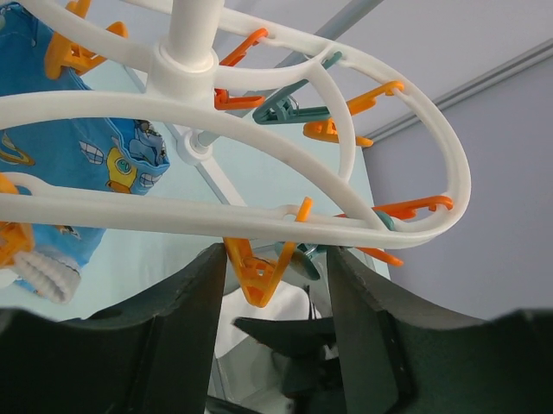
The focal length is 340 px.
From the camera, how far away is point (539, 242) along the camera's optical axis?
2.376ft

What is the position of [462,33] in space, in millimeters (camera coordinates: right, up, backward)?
(358, 343, -642)

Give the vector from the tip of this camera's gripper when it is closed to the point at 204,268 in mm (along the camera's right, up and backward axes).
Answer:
(-22, -1, 40)

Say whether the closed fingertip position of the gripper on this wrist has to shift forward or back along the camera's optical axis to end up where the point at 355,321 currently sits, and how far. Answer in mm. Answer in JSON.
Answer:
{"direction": "back", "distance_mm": 57}

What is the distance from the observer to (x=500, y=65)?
772 millimetres

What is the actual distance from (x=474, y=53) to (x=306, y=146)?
0.41 metres

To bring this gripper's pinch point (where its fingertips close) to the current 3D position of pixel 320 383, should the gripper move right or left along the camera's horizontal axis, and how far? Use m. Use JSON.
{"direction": "right", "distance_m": 0.038}

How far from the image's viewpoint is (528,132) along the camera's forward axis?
75.1 cm

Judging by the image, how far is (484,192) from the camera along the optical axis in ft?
2.67

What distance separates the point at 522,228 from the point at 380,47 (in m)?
0.52

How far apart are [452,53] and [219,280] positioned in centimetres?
78.3

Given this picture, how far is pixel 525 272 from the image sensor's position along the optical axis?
2.432ft

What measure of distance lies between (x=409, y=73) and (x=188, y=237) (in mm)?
595

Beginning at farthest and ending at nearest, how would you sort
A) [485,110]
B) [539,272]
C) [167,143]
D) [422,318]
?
[485,110]
[539,272]
[167,143]
[422,318]

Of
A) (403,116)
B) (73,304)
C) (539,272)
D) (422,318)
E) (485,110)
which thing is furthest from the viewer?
(403,116)

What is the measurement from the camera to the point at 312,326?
31.3cm

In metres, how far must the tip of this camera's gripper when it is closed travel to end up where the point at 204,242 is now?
0.44

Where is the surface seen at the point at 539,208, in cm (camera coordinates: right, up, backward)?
(57.5, 0.3, -72.8)

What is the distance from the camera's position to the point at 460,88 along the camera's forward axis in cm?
83.9

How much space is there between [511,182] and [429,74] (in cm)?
31.5

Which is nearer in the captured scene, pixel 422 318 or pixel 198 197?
pixel 422 318

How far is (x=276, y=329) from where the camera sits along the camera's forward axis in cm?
31.7

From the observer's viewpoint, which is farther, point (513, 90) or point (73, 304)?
point (513, 90)

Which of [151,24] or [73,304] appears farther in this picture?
[151,24]

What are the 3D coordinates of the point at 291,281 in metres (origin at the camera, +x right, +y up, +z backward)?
(0.026, -0.143, -0.668)

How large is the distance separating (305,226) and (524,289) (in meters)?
0.84

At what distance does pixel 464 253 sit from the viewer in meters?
0.84
